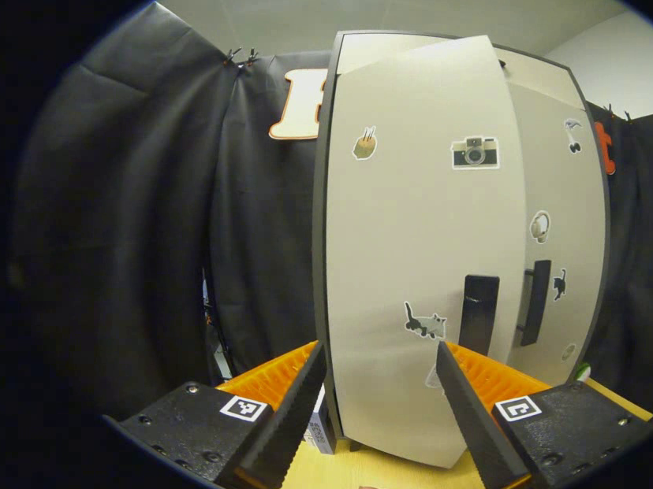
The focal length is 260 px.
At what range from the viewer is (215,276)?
749mm

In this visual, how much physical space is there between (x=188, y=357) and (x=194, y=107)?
2.673 ft

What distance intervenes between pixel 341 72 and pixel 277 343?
877 mm

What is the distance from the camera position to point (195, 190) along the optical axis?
65.0cm

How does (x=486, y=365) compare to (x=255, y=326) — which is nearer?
(x=486, y=365)

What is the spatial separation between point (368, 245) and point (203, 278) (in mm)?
635

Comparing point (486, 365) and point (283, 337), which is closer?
point (486, 365)

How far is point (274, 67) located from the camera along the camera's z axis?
0.687 m

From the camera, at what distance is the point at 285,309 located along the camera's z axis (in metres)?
0.780

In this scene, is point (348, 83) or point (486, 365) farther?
point (348, 83)

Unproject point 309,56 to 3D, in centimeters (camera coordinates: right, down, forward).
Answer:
(-11.4, -75.1, 66.2)

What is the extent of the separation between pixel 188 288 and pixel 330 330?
0.497 m

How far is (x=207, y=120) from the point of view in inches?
25.10

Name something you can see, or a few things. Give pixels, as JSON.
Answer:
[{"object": "black handle", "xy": [479, 313]}]

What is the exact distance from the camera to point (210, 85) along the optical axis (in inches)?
23.76

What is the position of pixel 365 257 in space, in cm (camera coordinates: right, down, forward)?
(4.9, 1.8, 31.8)

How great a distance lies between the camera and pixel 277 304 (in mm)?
781

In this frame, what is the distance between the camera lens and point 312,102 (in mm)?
670
